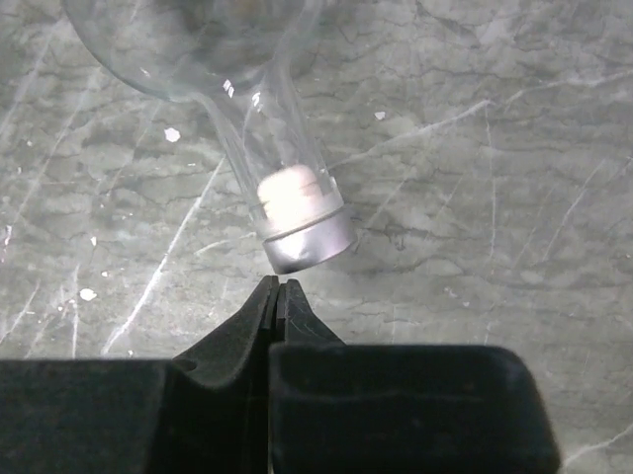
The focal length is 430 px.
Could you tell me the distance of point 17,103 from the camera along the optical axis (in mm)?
206

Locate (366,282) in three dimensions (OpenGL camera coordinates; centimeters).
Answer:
(2.3, -2.2, -20.6)

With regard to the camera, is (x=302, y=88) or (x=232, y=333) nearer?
(x=232, y=333)

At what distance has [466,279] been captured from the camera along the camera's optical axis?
0.662 ft

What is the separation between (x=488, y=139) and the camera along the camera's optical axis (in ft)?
0.630

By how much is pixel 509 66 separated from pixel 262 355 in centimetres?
16.9

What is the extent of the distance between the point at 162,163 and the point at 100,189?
3.6 centimetres

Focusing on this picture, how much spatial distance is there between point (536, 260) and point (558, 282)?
0.015m

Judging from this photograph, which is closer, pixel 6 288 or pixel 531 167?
pixel 531 167

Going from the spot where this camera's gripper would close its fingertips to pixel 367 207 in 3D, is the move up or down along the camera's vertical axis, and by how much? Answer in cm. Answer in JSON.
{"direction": "up", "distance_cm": 3.2}

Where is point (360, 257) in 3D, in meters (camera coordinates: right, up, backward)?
(0.020, -0.010, -0.204)

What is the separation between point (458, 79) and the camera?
189mm

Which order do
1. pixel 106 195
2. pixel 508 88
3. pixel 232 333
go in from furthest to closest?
pixel 106 195 → pixel 508 88 → pixel 232 333

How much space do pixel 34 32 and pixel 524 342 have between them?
278mm

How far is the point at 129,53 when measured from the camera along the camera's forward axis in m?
0.193

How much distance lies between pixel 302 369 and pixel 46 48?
0.235 meters

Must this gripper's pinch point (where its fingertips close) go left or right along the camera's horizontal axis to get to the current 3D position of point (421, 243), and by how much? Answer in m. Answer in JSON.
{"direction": "right", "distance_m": 0.061}

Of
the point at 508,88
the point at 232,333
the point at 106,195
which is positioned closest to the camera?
the point at 232,333

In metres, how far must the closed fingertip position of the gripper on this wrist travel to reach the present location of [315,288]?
0.061

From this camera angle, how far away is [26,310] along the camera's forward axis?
8.75 inches

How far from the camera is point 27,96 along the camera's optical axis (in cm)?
20.5

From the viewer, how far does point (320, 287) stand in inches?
8.18

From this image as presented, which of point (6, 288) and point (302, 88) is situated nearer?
point (302, 88)

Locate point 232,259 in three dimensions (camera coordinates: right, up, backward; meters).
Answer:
(-0.041, -0.011, -0.209)

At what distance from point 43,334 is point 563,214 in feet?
0.873

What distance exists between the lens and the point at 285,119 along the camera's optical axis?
0.165m

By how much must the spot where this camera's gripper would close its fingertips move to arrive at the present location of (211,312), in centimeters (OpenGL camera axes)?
(-4.1, -2.0, -6.5)
